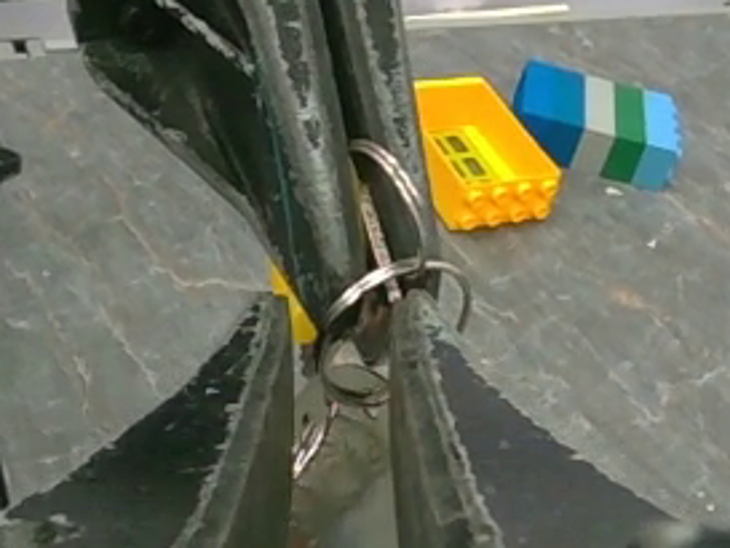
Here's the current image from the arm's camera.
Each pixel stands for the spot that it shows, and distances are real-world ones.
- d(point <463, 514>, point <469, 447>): 1.4 cm
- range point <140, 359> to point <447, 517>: 45.3 cm
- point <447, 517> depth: 8.2 cm
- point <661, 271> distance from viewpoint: 64.8 cm
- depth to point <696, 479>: 53.9 cm
